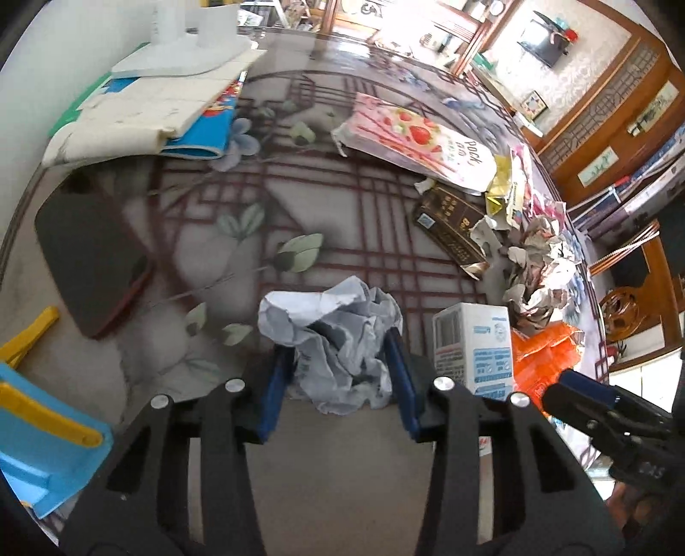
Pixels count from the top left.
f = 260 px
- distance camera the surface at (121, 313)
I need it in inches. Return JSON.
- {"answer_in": 5.2}
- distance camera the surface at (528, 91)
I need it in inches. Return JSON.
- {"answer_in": 74.6}
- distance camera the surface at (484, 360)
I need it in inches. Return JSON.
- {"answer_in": 5.9}
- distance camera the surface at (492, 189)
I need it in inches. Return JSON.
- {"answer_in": 9.9}
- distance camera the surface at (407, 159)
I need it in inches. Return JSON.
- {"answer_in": 9.0}
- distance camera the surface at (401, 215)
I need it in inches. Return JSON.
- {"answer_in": 9.1}
